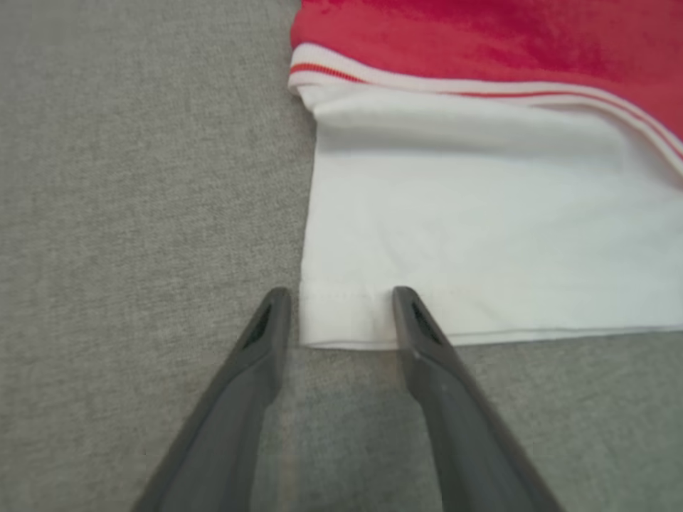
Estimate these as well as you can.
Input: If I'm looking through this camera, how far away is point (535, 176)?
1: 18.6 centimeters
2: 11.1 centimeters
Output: 2
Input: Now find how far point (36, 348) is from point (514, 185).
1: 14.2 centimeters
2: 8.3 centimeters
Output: 1
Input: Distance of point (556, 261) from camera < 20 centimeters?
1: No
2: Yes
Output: 2
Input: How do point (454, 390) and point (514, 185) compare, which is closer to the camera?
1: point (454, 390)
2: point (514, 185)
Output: 1
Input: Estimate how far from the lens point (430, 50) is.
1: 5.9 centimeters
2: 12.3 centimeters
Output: 2
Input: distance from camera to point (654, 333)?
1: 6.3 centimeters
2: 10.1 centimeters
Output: 2
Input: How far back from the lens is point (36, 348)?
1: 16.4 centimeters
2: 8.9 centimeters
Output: 2
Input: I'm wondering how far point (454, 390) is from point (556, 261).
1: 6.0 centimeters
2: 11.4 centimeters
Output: 1
